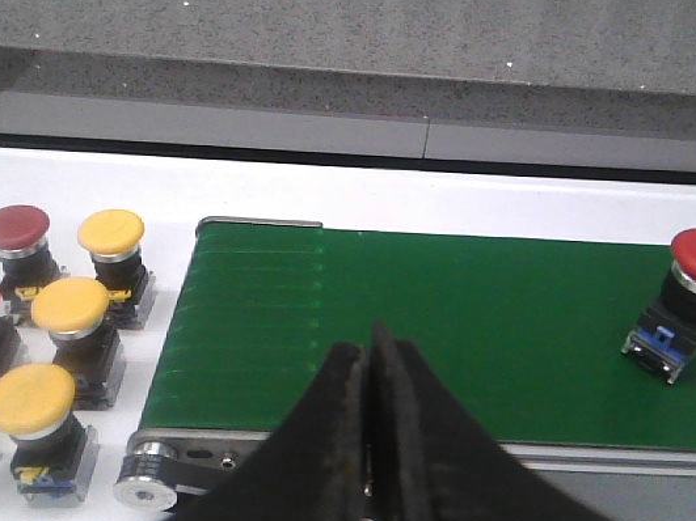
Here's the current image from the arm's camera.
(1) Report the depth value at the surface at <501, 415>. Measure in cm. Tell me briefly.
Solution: 31.9 centimeters, roughly.
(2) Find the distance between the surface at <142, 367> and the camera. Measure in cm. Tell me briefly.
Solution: Its depth is about 41.9 centimeters.
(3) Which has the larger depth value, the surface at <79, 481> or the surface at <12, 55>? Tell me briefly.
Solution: The surface at <12, 55> lies farther out.
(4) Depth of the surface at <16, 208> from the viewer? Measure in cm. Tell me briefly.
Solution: It's roughly 40.8 centimeters from the lens.
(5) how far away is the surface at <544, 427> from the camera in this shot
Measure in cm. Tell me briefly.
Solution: 31.6 centimeters from the camera.
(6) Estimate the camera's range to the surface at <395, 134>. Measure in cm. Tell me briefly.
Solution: Its depth is about 56.9 centimeters.
